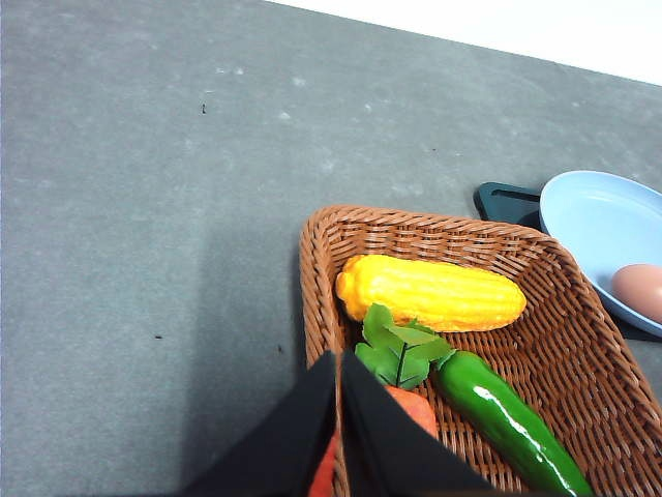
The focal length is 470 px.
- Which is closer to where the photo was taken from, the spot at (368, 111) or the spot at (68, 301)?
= spot at (68, 301)
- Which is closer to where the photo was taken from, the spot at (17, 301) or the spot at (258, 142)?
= spot at (17, 301)
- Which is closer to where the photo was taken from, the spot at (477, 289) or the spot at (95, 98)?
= spot at (477, 289)
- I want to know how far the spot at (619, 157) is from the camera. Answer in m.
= 0.604
